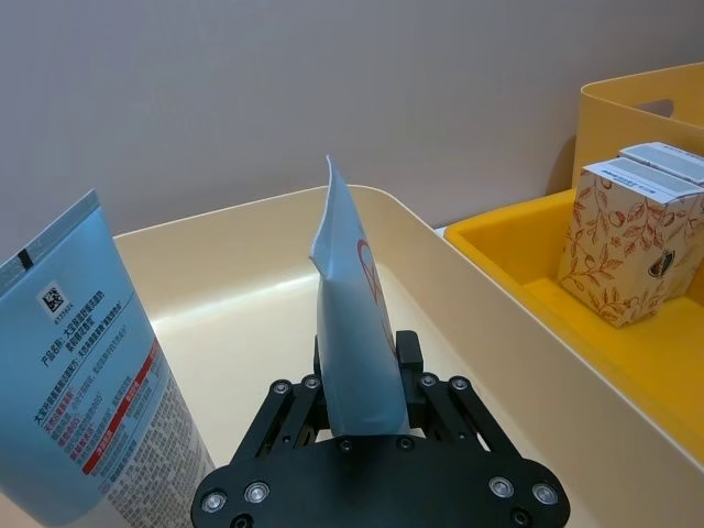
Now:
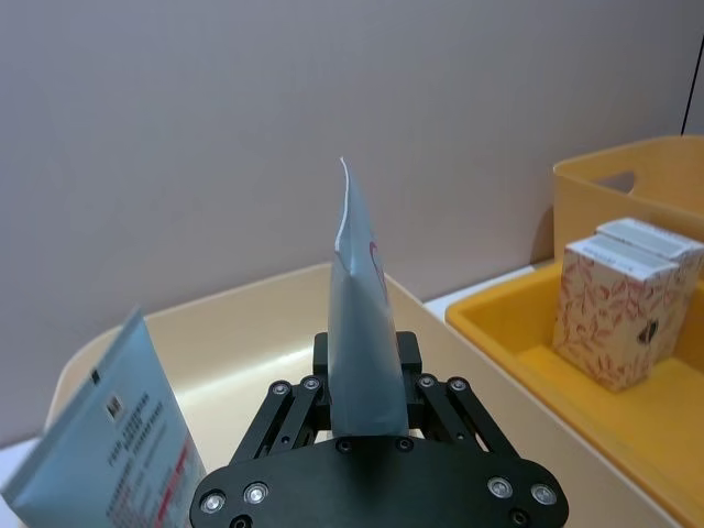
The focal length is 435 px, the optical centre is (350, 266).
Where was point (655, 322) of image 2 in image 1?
[671, 254]
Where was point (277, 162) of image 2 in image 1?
[273, 61]
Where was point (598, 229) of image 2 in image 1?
[622, 152]
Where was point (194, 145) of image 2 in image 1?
[180, 35]
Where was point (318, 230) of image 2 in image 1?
[317, 143]
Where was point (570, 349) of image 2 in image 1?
[575, 281]
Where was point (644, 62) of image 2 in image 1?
out of view
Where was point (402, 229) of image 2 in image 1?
[408, 148]
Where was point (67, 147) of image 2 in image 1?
[37, 27]
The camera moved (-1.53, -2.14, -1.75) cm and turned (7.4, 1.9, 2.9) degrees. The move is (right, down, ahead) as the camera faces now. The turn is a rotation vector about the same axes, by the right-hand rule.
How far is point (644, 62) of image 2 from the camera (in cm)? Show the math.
Match in image 1: out of view, so can't triangulate
Depth ≈ 45.3 cm
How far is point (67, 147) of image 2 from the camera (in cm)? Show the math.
Match in image 1: (37, 27)
Lens distortion: small
Without the rotation = (37, 27) rotated by (-7.4, -1.9, -2.9) degrees = (24, 106)
Parallax in x = 24 − 67 = -43 px
Pixels from centre = 24 − 350 = -326 px
Depth = (focal length × move right − pixels from centre × move ahead) ÷ parallax = (435 × (-1.53) − (-326) × (-1.75)) ÷ (-43) = (-665.55 − 570.5) ÷ (-43) = -1236.05 ÷ (-43) = 28.7 cm
